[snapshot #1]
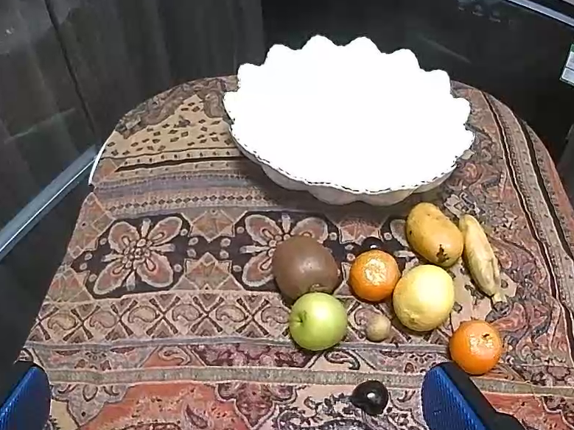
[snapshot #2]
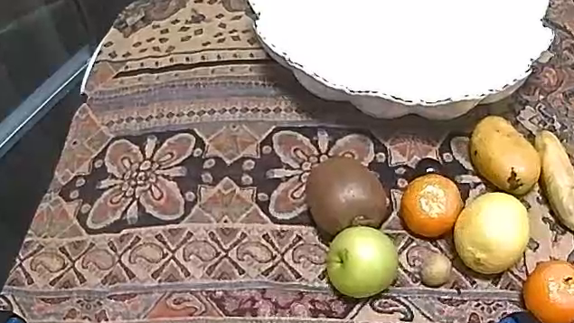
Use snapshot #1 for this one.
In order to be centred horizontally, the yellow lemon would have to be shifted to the left.
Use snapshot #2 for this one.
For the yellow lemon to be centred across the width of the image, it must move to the left.
